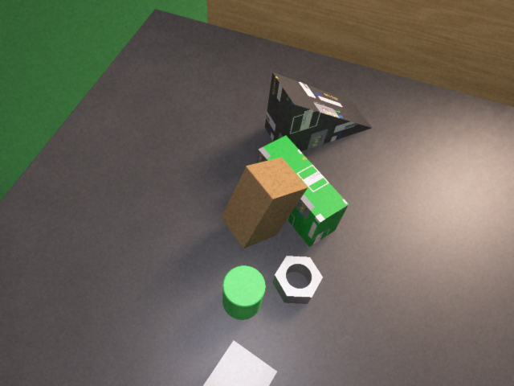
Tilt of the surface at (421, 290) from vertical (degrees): 90 degrees
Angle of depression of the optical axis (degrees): 57 degrees
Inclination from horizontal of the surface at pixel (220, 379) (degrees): 0 degrees
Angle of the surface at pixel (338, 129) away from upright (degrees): 0 degrees
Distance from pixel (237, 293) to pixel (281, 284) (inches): 1.9 inches
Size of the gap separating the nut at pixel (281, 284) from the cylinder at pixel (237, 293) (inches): 0.6 inches
